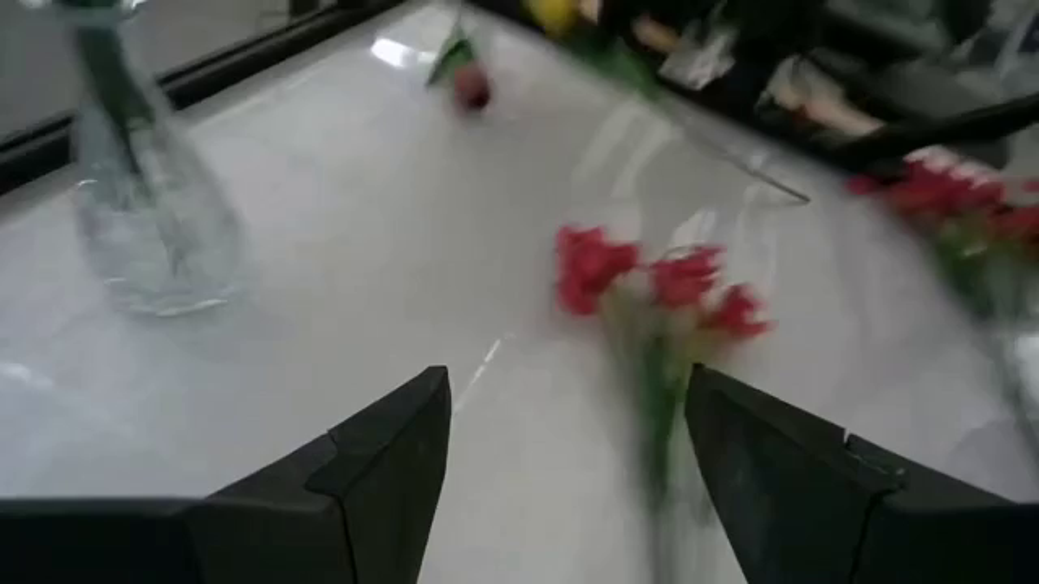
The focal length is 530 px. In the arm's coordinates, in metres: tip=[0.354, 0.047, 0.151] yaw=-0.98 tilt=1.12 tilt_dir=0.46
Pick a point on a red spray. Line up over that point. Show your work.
Red spray: pixel (659, 291)
Spot straight below the gripper: below the image
Error right in the image ≈ 0.110 m
Error up in the image ≈ 0.169 m
Image right, in the arm's axes = (cos(yaw), sin(yaw)) = (cos(-0.98), sin(-0.98)) = (0.557, -0.830)
Image up, in the arm's axes = (-sin(yaw), cos(yaw)) = (0.830, 0.557)
Move = error right × image right + error up × image up = 0.110 × (0.557, -0.830) + 0.169 × (0.830, 0.557) = (0.202, 0.003) m
Target = tip + move = (0.354, 0.047) + (0.202, 0.003) = (0.556, 0.050) m
Distance to move = √(0.202² + 0.003²) = 0.202 m
Lined up already (within 0.02 m)? 0.202 ≥ 0.02, so no
